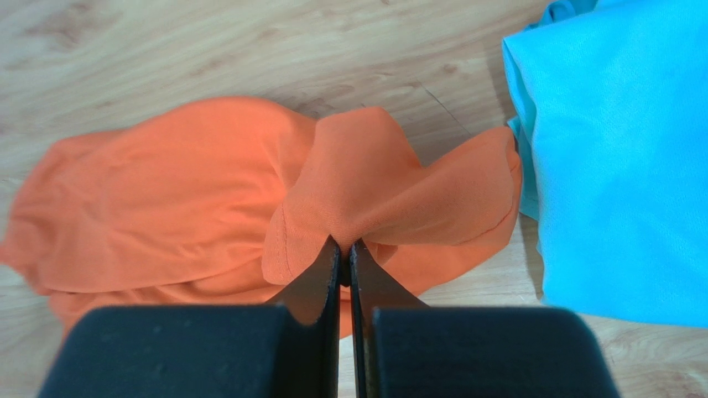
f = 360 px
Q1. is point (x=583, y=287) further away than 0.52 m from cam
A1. no

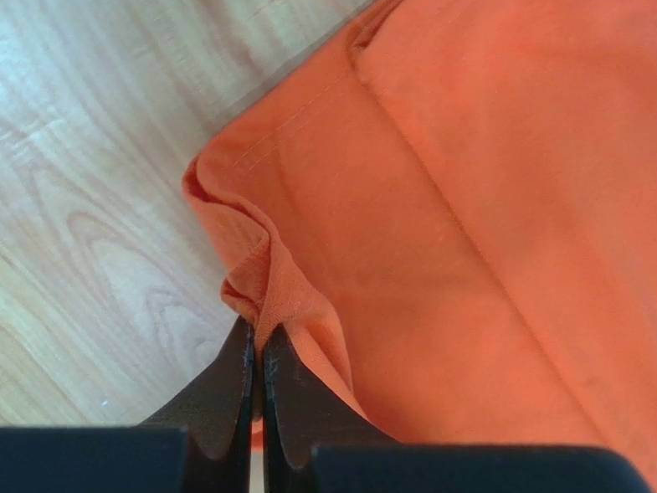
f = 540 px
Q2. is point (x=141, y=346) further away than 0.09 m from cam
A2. yes

